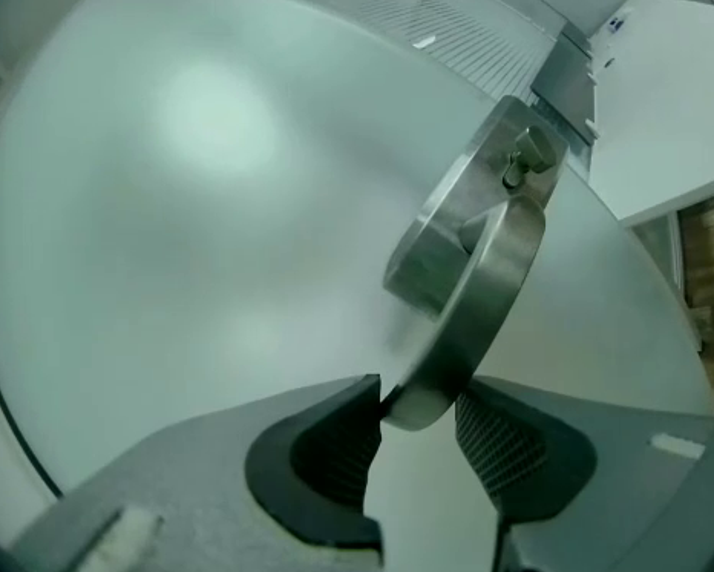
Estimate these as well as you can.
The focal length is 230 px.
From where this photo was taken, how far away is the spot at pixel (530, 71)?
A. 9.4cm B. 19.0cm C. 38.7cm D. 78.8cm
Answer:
C.
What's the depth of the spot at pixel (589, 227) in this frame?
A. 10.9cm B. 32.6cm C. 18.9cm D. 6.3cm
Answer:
B.
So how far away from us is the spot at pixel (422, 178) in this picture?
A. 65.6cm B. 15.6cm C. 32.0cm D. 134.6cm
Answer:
C.
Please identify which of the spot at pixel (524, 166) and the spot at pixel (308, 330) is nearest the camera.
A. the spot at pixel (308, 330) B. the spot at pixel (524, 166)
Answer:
B.
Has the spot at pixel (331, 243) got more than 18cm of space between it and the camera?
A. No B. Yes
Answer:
B.
